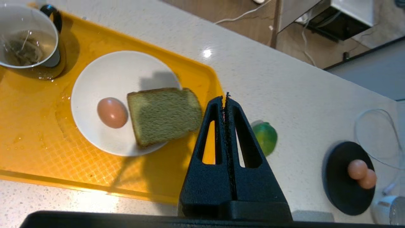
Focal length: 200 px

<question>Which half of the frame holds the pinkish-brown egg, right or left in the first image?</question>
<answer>right</answer>
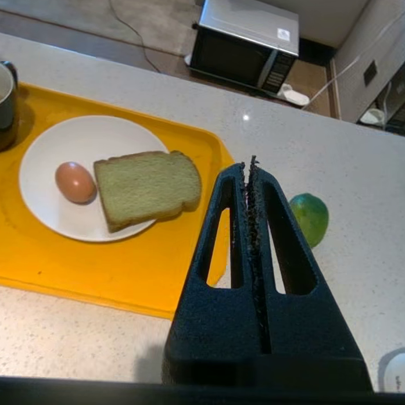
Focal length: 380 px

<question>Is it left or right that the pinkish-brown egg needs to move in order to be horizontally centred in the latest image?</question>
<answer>right</answer>
